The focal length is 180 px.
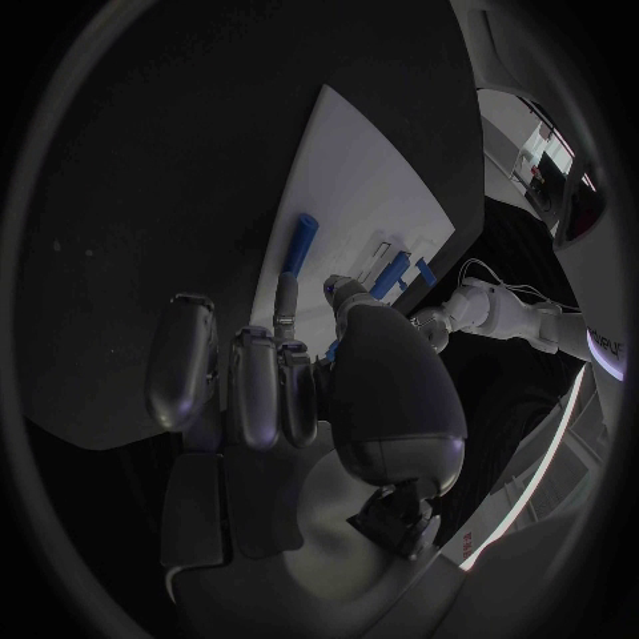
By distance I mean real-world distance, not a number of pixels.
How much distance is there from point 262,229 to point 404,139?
12.3 centimetres

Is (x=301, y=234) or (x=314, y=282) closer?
(x=301, y=234)

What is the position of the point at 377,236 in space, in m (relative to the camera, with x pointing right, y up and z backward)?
(0.067, 0.071, -0.176)

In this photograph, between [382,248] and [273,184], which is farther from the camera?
[382,248]

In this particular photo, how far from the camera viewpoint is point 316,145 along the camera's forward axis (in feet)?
0.27

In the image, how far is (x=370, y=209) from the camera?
0.14 meters

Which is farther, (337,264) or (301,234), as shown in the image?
(337,264)

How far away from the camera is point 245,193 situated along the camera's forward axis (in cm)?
8.8

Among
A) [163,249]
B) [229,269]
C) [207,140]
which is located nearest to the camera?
[207,140]

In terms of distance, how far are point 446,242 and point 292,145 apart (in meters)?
0.41

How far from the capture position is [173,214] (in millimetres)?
73

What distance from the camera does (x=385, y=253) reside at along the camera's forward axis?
0.19 m

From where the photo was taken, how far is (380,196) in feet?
0.45

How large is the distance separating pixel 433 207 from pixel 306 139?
0.20 m

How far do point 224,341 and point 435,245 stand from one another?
15.02 inches

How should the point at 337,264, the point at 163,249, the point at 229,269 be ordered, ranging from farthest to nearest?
the point at 337,264 → the point at 229,269 → the point at 163,249

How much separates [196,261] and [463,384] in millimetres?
1176

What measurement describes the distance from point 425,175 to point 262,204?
0.17 metres

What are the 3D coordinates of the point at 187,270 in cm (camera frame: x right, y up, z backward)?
(-8.5, 2.6, -10.2)

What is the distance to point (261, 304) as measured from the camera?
0.16 metres

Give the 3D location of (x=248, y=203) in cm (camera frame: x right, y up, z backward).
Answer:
(-3.9, 5.5, -9.3)

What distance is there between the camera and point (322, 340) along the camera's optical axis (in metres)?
0.32

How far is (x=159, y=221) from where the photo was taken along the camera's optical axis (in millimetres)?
70
